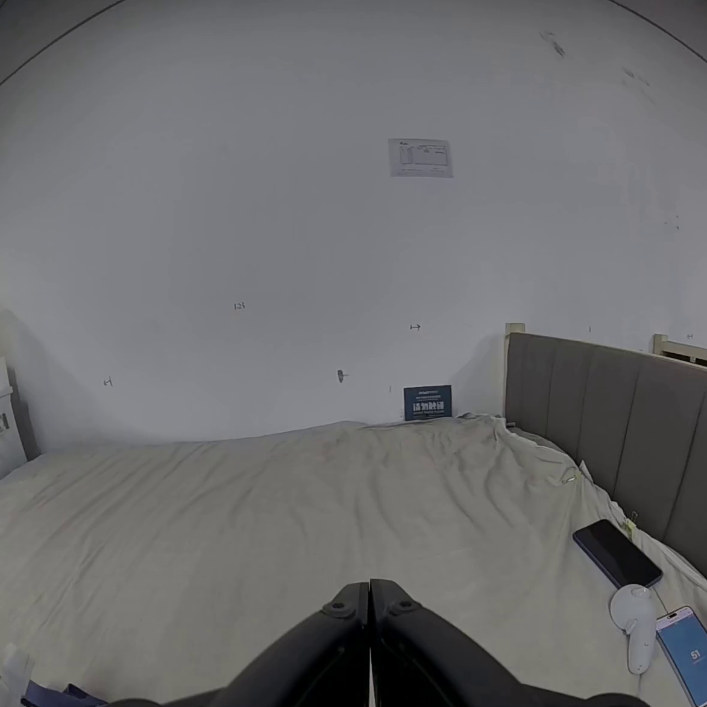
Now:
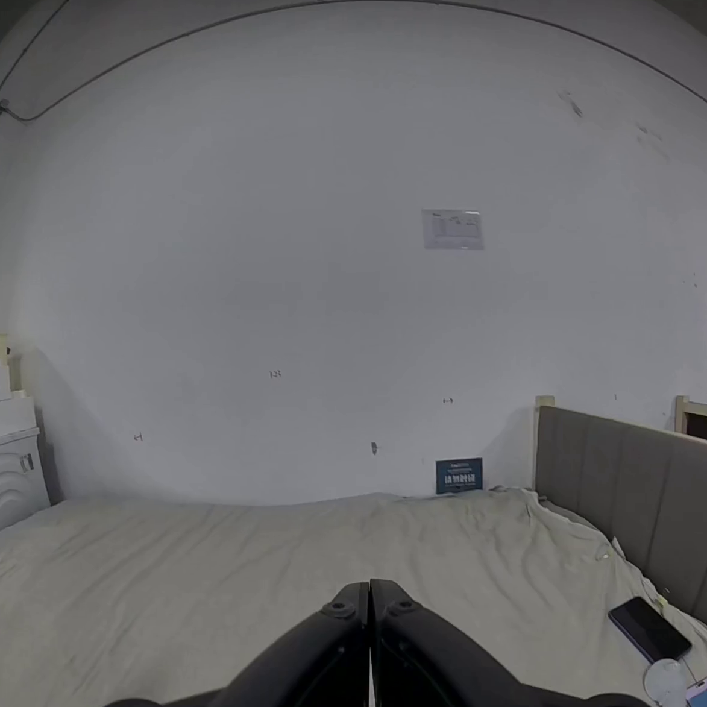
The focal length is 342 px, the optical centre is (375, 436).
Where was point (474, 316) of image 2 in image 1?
[441, 242]
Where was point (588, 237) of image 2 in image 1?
[563, 170]
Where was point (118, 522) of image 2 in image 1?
[90, 467]
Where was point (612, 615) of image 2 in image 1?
[576, 536]
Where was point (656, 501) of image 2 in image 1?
[623, 421]
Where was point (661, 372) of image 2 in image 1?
[638, 308]
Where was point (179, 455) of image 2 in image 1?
[148, 395]
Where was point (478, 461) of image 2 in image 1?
[447, 388]
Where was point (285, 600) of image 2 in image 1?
[243, 521]
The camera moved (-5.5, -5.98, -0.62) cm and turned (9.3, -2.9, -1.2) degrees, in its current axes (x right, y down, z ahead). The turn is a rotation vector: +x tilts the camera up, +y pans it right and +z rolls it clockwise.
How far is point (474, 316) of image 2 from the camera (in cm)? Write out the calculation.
In image 1: (441, 242)
Lens distortion: too large to triangulate
Depth by eye ≈ 115.3 cm
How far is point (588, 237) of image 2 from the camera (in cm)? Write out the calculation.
In image 1: (563, 170)
Lens distortion: too large to triangulate
Depth by eye ≈ 108.4 cm
